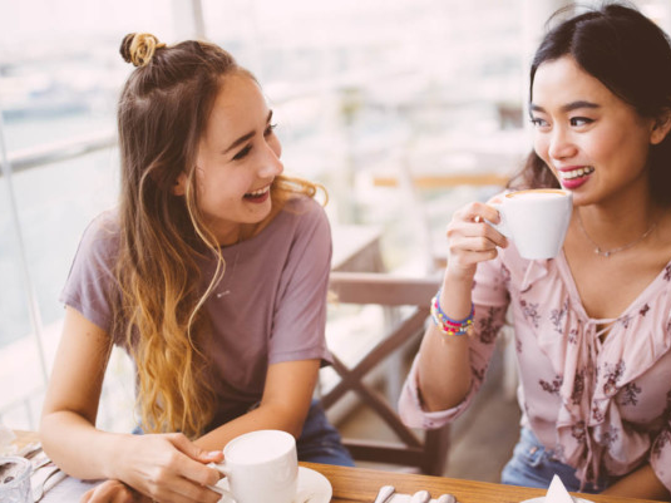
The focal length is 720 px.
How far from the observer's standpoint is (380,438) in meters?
3.04

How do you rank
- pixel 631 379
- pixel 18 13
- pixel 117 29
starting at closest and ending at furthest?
pixel 631 379 < pixel 18 13 < pixel 117 29

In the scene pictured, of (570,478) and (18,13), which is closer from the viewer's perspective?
(570,478)

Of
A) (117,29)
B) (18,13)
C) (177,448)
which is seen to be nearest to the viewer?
(177,448)

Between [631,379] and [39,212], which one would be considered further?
[39,212]

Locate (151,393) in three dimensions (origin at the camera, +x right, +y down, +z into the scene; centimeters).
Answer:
(-35, 27, 141)

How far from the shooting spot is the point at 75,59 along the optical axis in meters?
2.63

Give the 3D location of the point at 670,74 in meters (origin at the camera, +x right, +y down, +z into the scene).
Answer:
(0.59, -0.31, 1.23)

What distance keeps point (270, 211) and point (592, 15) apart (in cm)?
71

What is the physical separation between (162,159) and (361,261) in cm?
136

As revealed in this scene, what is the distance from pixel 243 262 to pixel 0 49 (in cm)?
120

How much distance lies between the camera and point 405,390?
144cm

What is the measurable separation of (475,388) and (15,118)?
1661mm

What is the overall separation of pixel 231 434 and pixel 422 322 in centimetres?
63

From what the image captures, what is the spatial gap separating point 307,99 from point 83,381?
3.24 m

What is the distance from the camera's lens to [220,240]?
4.90 ft

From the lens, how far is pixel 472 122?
613 centimetres

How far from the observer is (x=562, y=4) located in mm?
2727

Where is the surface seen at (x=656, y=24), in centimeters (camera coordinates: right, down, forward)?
(58, -41, 126)

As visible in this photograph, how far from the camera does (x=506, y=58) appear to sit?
6.49 meters

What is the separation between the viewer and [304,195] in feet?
5.12

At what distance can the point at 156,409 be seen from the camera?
1.44m

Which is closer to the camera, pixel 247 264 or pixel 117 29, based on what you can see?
pixel 247 264
